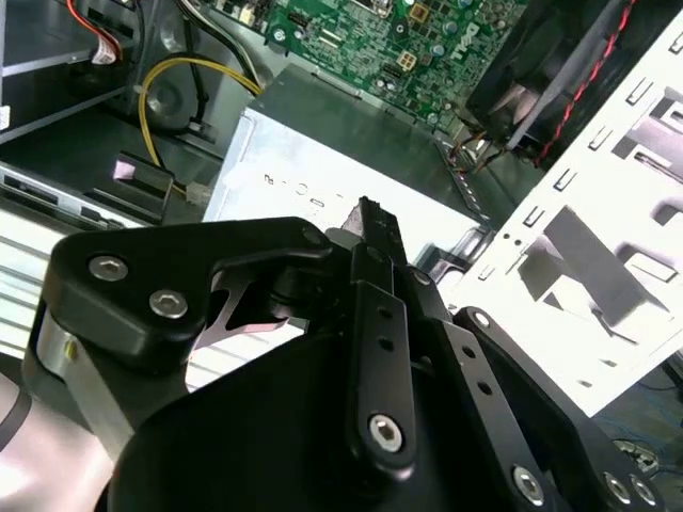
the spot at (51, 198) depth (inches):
8
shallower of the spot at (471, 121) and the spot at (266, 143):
spot at (266, 143)
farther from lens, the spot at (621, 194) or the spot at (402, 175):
spot at (621, 194)
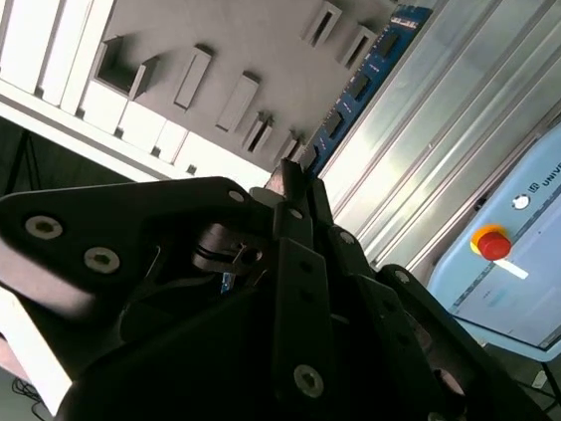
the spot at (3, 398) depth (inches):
64
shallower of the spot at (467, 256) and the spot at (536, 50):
spot at (536, 50)
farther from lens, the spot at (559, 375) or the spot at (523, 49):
spot at (559, 375)
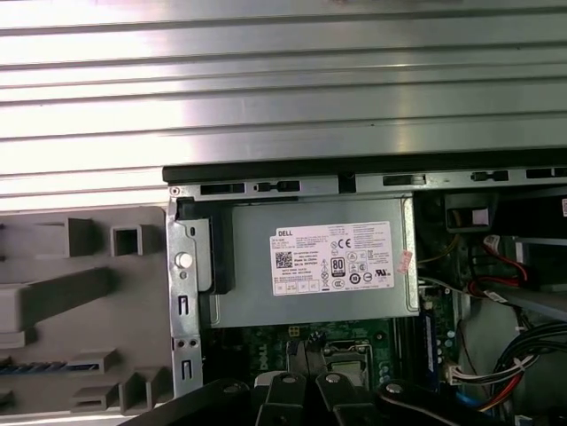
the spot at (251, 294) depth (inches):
9
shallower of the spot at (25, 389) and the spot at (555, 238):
spot at (555, 238)
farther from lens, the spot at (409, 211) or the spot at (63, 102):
spot at (63, 102)
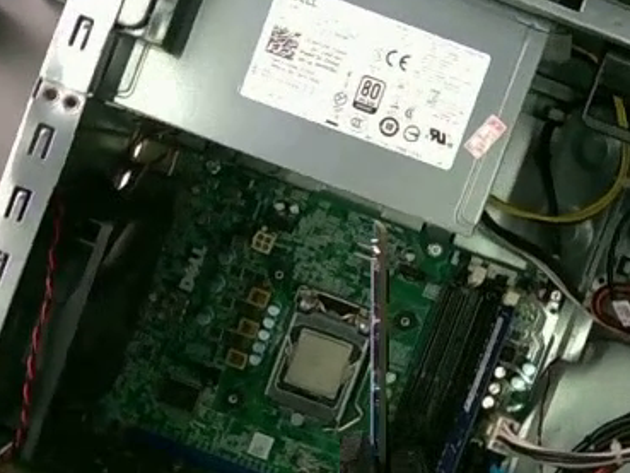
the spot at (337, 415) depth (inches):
15
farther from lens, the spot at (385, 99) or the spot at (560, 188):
spot at (560, 188)
